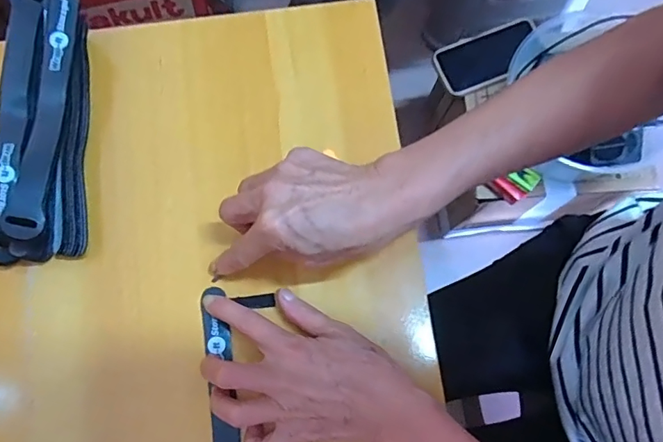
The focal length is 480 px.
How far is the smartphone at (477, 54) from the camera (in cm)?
73.7
